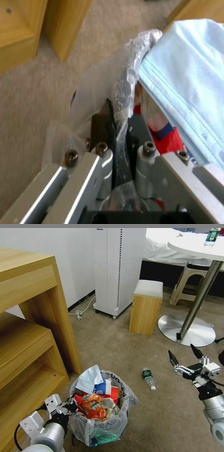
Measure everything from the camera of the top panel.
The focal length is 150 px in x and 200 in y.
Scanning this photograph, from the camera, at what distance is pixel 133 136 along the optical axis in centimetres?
10.5

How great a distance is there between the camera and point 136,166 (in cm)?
9.9

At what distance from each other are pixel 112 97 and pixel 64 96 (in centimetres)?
43.1

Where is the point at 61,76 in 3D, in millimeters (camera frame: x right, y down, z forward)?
(-181, -97, 533)

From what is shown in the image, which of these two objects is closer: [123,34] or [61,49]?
[61,49]

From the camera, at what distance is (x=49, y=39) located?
544 mm

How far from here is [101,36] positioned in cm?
72.1

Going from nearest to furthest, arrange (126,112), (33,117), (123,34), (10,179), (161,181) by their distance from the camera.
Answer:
1. (161,181)
2. (126,112)
3. (10,179)
4. (33,117)
5. (123,34)

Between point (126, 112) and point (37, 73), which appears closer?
point (126, 112)

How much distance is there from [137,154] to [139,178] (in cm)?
1.2

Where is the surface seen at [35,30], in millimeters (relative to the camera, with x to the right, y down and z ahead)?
(-219, -175, 416)

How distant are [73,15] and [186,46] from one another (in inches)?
14.77

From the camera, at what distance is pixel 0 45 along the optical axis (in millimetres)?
363

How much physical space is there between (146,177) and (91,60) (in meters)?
0.591

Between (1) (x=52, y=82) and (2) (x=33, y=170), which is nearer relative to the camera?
(2) (x=33, y=170)

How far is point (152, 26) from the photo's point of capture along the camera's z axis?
3.460 feet

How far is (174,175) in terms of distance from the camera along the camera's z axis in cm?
7.4

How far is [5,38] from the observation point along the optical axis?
37.5 centimetres

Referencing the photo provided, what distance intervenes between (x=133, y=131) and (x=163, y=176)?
33 millimetres

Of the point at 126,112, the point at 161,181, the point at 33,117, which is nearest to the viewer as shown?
the point at 161,181

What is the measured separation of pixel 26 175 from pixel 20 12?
34.9cm

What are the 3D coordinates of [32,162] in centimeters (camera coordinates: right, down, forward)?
(-21.9, 10.4, 40.2)

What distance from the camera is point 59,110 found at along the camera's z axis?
495 mm
